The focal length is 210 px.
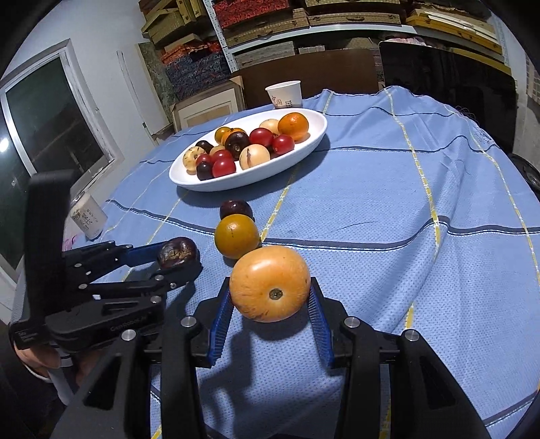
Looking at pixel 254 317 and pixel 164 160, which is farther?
pixel 164 160

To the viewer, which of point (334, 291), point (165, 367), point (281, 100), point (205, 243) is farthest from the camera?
point (281, 100)

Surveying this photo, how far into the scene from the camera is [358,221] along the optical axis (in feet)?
0.57

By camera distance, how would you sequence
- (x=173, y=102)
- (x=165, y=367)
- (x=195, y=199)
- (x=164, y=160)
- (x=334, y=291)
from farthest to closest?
(x=173, y=102)
(x=164, y=160)
(x=195, y=199)
(x=334, y=291)
(x=165, y=367)

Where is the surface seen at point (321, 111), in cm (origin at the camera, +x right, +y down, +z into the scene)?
(10.7, -25.5, 38.4)

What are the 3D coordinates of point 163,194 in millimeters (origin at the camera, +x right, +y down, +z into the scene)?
(-186, -61, 321)

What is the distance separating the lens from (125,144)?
1.11m

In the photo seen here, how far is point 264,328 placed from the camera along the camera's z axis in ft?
0.44

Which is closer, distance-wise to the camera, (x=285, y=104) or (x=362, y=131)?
(x=362, y=131)

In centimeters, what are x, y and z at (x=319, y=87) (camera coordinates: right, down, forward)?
(27.8, -83.5, 98.7)

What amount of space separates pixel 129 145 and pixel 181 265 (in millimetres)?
1492

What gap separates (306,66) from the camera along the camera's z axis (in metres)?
0.92

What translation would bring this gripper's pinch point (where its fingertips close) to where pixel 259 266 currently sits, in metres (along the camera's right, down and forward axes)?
(-0.007, -0.018, -0.026)

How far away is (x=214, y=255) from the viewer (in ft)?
0.64

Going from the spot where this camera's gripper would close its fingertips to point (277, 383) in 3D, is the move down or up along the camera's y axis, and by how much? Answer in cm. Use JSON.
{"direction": "down", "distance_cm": 5.9}

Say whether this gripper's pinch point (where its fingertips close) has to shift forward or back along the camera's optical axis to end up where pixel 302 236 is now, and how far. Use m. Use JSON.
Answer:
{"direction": "forward", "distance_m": 0.051}

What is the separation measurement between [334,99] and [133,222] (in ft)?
1.70

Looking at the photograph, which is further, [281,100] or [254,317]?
[281,100]

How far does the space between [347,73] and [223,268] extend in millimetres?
1241

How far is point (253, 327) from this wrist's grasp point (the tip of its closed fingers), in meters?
0.04

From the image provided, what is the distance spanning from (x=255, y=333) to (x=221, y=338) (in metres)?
0.06

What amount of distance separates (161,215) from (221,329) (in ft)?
0.82

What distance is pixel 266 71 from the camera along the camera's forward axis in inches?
39.61

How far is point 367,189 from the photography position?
197mm

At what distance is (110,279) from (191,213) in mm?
151

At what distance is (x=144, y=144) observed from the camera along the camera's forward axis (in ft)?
4.10

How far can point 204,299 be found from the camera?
0.16 m
